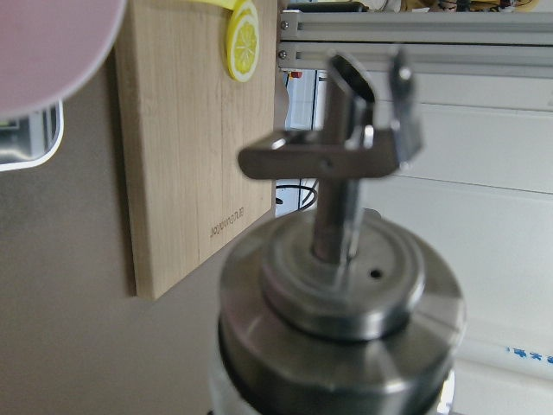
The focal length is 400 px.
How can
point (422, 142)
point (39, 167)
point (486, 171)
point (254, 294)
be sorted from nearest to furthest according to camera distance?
point (422, 142) < point (254, 294) < point (39, 167) < point (486, 171)

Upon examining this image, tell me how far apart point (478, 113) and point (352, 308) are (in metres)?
2.31

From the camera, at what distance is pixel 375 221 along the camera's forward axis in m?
0.17

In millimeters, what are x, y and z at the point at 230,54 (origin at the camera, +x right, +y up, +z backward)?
(-40, 127, -336)

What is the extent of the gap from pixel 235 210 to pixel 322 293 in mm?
283

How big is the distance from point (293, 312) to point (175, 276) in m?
0.21

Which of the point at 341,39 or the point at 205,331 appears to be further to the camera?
the point at 341,39

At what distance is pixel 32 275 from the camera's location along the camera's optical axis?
0.713 ft

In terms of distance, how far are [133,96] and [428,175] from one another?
2.25m

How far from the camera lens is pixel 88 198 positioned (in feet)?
0.81

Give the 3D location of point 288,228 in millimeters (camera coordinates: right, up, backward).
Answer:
(4, -9, -164)

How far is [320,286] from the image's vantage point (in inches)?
5.44

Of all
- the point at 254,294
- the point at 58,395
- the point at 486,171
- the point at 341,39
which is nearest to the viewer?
the point at 254,294

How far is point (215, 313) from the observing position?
44.1cm

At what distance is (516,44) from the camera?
40.8cm

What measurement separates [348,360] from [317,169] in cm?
6.3

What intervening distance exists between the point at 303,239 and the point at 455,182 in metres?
2.31

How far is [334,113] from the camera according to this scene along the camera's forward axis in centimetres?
12.4

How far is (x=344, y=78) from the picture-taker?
121mm

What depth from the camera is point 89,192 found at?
24.7 cm

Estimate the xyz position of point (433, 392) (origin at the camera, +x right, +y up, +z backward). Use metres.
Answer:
(0.053, -0.064, -0.137)

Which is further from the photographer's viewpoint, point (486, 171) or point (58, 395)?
point (486, 171)

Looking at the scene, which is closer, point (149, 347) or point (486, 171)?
point (149, 347)
